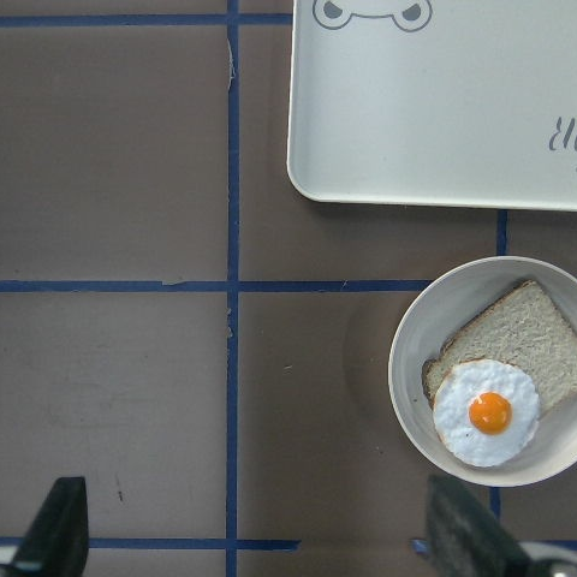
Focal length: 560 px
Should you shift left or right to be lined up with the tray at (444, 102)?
right
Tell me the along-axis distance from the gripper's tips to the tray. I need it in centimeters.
about 35.8 cm
